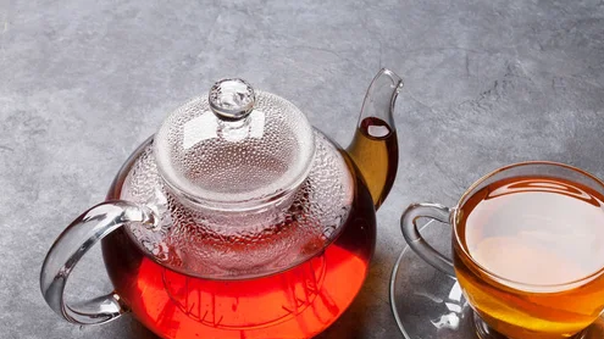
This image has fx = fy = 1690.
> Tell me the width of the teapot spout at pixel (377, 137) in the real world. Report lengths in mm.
Looks like 21 mm.
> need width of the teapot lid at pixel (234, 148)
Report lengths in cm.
About 7.3 cm across.
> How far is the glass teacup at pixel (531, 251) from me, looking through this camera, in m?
Depth: 0.802 m.
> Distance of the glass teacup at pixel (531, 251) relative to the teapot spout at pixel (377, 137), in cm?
approx 10.3 cm
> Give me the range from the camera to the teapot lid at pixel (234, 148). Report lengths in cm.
Its depth is about 78.4 cm.
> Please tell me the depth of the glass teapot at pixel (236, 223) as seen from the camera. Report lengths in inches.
Roughly 30.8 in.
